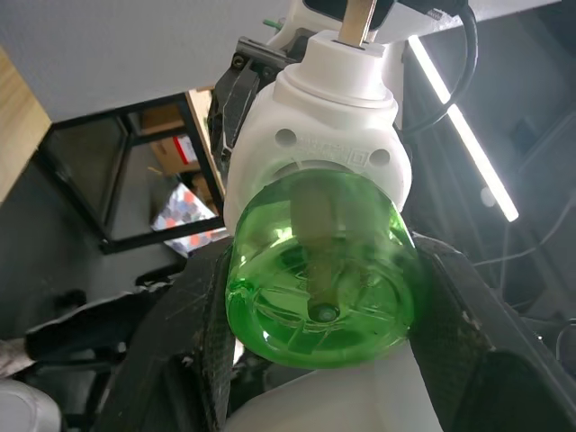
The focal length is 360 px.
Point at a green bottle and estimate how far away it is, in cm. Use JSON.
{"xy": [325, 274], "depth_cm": 7.0}
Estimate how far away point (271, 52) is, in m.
0.166
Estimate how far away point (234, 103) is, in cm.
14.9
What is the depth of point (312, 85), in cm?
9.1
